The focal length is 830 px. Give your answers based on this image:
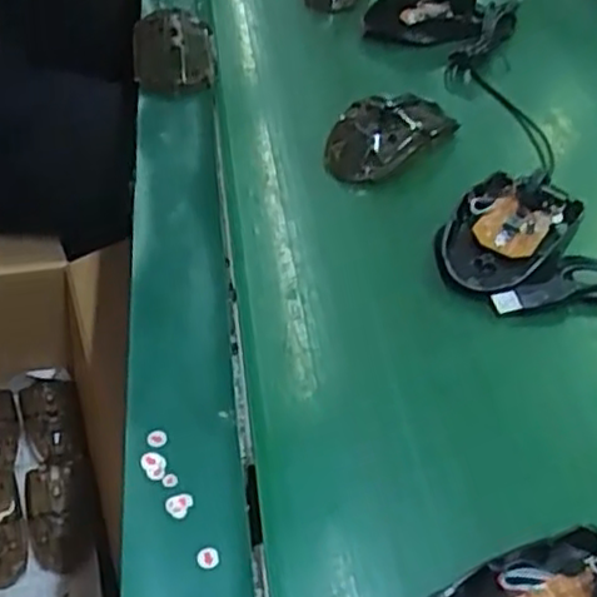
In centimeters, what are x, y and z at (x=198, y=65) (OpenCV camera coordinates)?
(-7.3, -16.9, 59.1)

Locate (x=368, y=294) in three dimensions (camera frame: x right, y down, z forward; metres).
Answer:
(0.037, -0.002, 0.439)

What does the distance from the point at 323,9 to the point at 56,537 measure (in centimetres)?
53.2

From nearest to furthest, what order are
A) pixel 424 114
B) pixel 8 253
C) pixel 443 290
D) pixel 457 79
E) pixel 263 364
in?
1. pixel 263 364
2. pixel 443 290
3. pixel 424 114
4. pixel 457 79
5. pixel 8 253

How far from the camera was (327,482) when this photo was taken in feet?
1.169

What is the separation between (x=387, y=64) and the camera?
65.1 centimetres

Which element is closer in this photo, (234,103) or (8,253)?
(234,103)

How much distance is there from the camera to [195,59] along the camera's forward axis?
0.593 m

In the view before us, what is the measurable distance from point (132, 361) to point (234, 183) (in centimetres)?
15.1

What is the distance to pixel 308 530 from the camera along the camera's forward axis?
33.8 centimetres

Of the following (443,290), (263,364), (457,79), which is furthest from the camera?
(457,79)

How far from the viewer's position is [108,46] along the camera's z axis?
3.370 feet

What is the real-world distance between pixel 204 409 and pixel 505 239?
0.665ft

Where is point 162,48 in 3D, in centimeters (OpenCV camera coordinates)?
(-9.9, -18.2, 59.0)

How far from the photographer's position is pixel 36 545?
2.494 feet

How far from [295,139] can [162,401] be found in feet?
0.821

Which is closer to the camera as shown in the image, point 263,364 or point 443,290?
point 263,364

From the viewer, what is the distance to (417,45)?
65.7 centimetres

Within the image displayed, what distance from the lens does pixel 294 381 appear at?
393mm

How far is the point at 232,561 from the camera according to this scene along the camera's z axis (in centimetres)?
32.3

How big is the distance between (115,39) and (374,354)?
30.56 inches

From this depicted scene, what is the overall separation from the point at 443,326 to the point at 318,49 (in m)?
0.335

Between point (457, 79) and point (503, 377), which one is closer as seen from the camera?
point (503, 377)
